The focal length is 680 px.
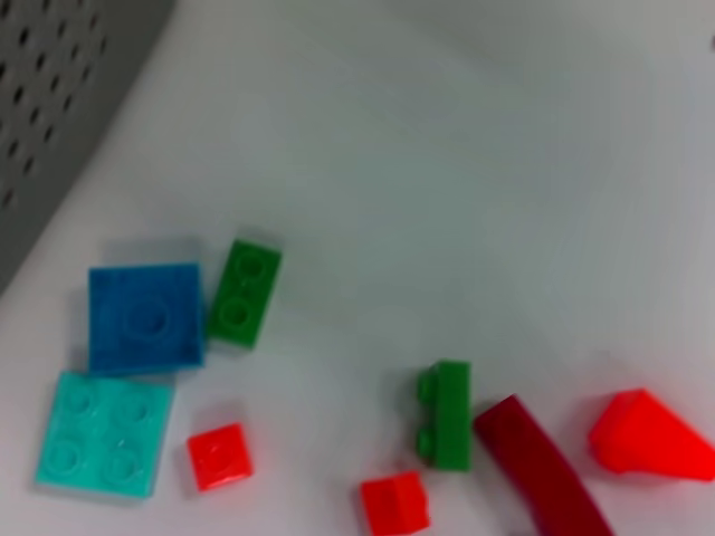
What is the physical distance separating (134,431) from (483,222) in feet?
0.409

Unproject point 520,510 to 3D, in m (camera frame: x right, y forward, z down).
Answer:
(0.050, 0.203, 0.071)

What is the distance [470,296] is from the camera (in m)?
0.218

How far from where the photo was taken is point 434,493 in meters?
0.202

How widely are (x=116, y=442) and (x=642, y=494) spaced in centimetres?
15.5

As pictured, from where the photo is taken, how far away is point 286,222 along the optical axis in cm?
21.9

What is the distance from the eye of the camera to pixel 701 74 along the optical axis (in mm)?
244

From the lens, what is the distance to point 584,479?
0.679 feet

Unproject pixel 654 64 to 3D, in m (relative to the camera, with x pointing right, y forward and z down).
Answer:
(0.108, 0.243, -0.074)

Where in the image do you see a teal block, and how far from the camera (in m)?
(104, 433), 0.191 m

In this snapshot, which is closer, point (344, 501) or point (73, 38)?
point (73, 38)

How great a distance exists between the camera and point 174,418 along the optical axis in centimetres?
20.2

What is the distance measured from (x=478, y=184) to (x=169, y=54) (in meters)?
0.112

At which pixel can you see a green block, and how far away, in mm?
(244,293), 204 mm

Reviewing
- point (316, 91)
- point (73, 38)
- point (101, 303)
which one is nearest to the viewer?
point (73, 38)

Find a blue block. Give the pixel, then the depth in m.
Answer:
(146, 316), 0.200 m

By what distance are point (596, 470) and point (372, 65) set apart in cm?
15.0

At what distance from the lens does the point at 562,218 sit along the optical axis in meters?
0.227

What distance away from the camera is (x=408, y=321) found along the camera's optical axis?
214mm

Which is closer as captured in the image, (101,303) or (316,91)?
(101,303)
